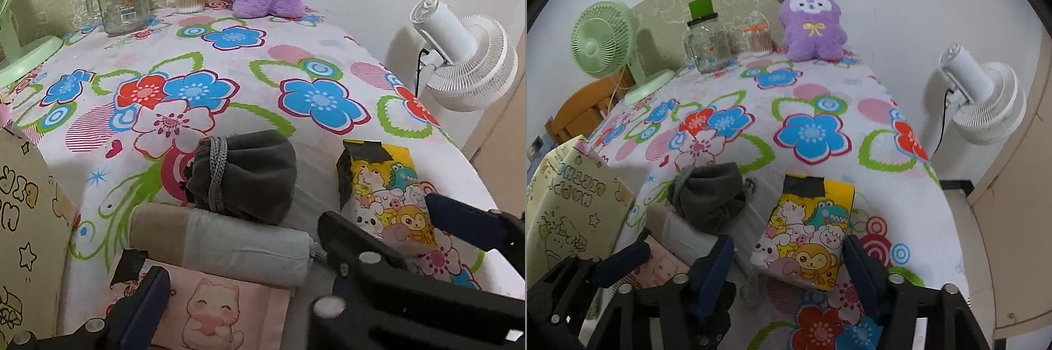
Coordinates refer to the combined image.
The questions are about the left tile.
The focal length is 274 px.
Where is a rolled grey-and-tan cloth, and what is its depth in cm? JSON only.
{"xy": [220, 245], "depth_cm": 12.8}
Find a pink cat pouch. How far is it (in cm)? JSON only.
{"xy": [220, 323], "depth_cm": 11.2}
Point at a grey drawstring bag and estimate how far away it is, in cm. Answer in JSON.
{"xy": [247, 176], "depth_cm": 12.6}
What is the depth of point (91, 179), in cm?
16.9
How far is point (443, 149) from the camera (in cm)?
19.6
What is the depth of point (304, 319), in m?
0.12
